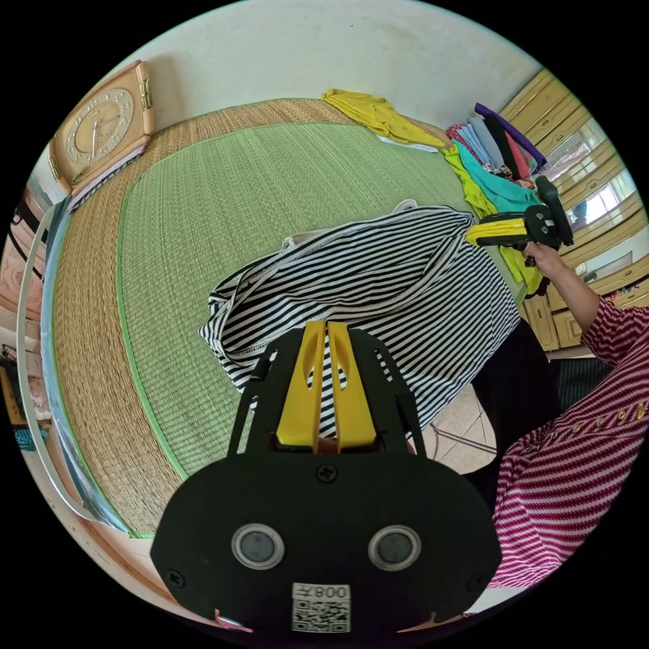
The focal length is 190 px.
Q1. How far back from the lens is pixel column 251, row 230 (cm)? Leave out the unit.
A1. 33.4

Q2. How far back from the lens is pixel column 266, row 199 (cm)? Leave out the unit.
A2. 35.5

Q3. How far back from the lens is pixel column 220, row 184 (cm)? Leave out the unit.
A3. 33.7

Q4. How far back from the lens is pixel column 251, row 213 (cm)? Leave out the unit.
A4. 34.1

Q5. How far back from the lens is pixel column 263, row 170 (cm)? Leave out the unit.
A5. 37.0

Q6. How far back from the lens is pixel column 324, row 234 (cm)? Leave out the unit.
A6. 35.4

